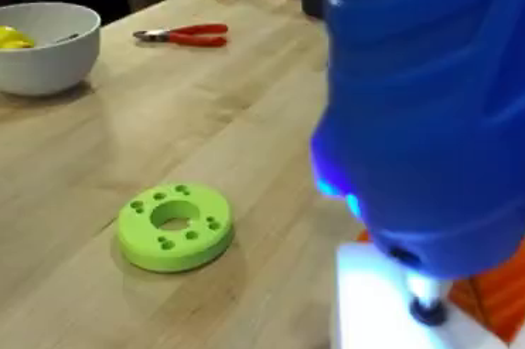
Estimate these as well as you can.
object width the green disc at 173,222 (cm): 8
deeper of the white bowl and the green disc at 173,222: white bowl
